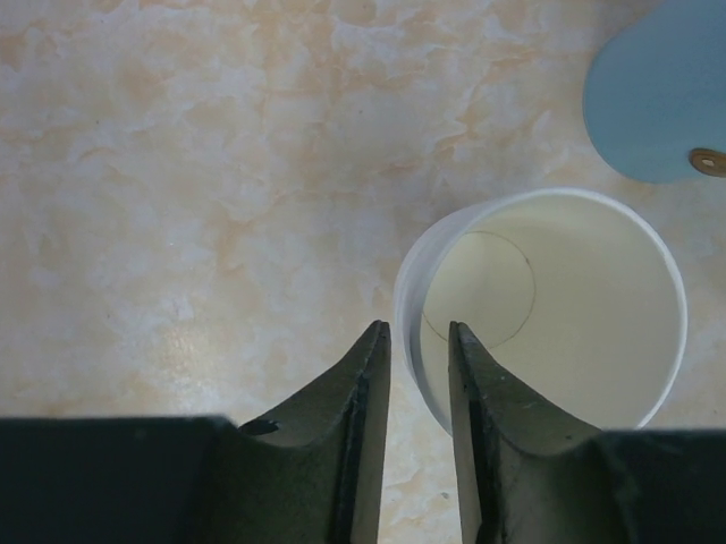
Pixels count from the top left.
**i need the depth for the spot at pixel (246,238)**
32.0 cm

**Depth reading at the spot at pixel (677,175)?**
26.4 cm

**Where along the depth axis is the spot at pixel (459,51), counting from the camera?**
30.3 cm

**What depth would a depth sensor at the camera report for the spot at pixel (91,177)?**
31.9 cm

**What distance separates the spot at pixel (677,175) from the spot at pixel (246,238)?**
26.3 cm

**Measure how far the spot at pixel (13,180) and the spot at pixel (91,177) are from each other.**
4.6 cm

